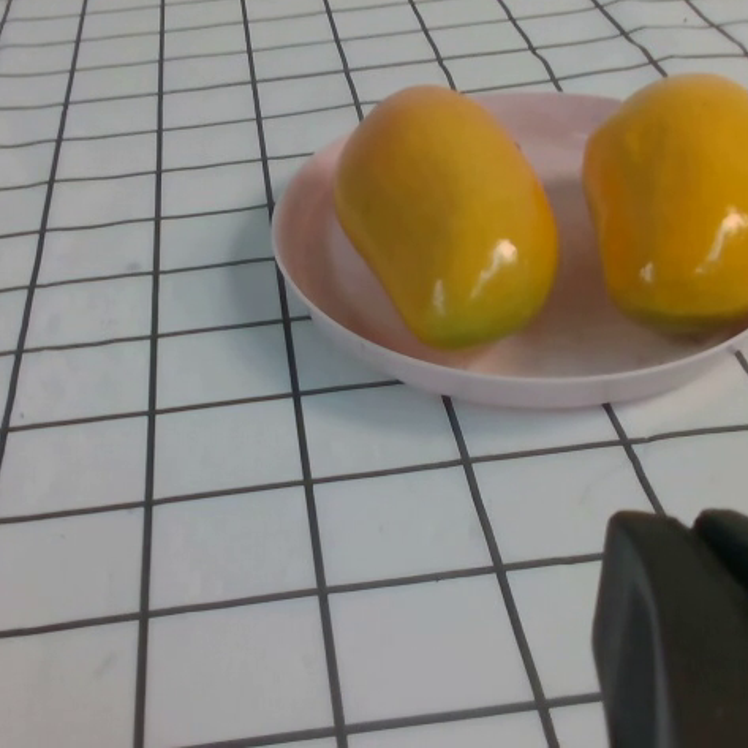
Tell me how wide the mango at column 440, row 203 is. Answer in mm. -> I'd say 60 mm.
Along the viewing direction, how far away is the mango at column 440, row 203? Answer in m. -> About 0.301 m.
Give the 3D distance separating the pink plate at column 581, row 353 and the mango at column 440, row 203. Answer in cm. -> Around 6.7 cm.
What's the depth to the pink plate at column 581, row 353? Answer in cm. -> Around 31.0 cm.
